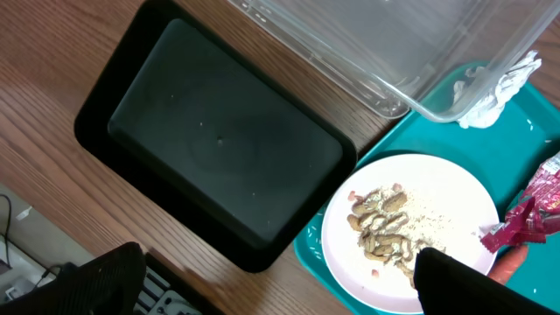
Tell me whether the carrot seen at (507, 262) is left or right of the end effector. right
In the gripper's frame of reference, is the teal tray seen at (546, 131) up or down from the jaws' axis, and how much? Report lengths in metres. 0.032 m down
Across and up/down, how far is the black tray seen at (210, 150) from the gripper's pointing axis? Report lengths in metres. 0.083 m left; 0.068 m down
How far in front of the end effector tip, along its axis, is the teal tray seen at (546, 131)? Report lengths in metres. around 0.205 m
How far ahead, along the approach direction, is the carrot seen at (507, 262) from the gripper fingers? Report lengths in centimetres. around 15.6 cm
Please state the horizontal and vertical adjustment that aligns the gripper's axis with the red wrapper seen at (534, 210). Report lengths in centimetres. 26.5 cm right; 10.6 cm down
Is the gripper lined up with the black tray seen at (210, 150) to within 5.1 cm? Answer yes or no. no
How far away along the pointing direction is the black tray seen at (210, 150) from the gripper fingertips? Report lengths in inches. around 9.3 in
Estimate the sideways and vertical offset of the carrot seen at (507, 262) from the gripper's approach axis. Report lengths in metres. 0.247 m right; 0.165 m down
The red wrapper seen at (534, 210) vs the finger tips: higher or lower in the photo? higher
